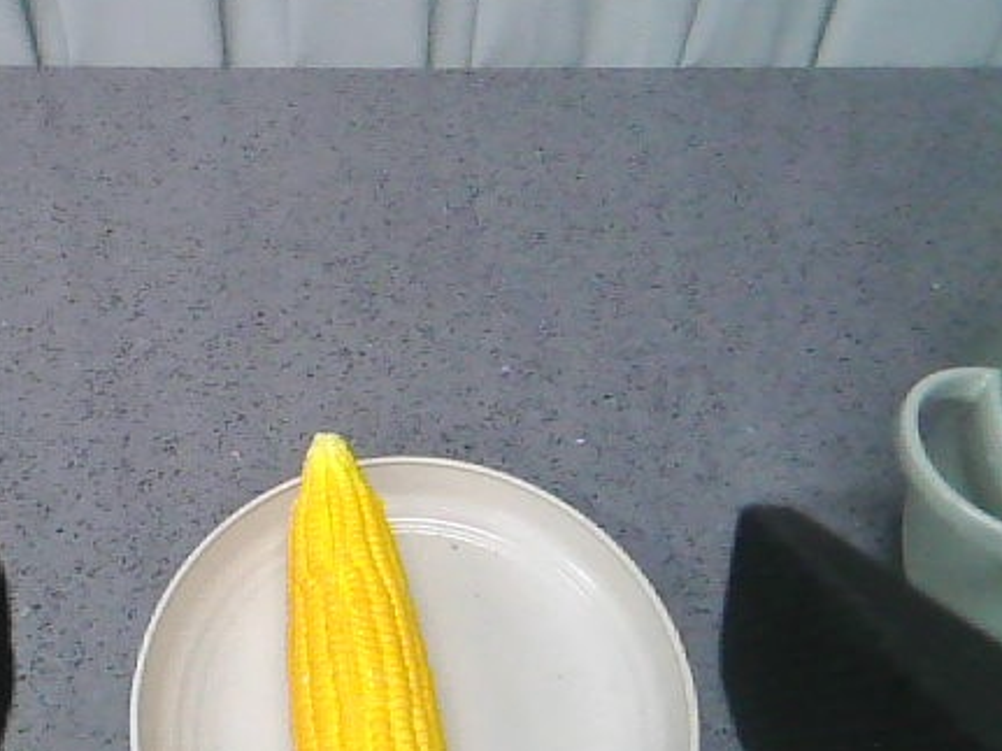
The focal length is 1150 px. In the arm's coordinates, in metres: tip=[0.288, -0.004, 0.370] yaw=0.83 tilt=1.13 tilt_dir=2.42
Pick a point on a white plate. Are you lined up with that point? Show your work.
White plate: at (554, 645)
Spot straight below the gripper: below the picture
Error right in the picture ≈ 0.069 m
Error up in the picture ≈ 0.143 m
Picture right, in the arm's axes = (cos(yaw), sin(yaw)) = (cos(0.83), sin(0.83)) = (0.675, 0.738)
Picture up, in the arm's axes = (-sin(yaw), cos(yaw)) = (-0.738, 0.675)
Move = error right * picture right + error up * picture up = 0.069 * (0.675, 0.738) + 0.143 * (-0.738, 0.675) = (-0.059, 0.147) m
Goal = tip + move = (0.288, -0.004) + (-0.059, 0.147) = (0.229, 0.143) m
Distance to move = sqrt((-0.059)^2 + 0.147^2) = 0.158 m
Lined up (within 0.02 m)? 0.158 >= 0.02, so no
